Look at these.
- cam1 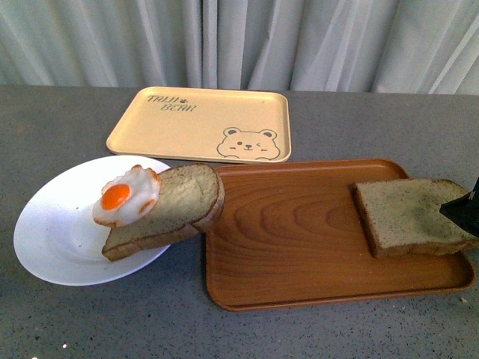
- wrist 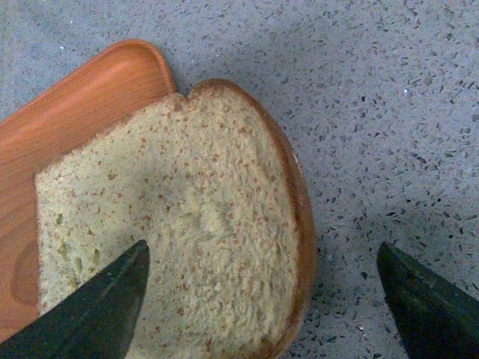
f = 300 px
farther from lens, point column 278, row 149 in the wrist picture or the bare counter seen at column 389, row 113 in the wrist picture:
the bare counter seen at column 389, row 113 in the wrist picture
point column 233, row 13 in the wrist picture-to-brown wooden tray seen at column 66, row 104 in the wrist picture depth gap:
1.2 inches
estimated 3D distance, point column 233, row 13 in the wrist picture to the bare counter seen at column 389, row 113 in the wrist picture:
4.0 inches
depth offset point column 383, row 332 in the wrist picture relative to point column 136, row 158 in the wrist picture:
-0.8 inches
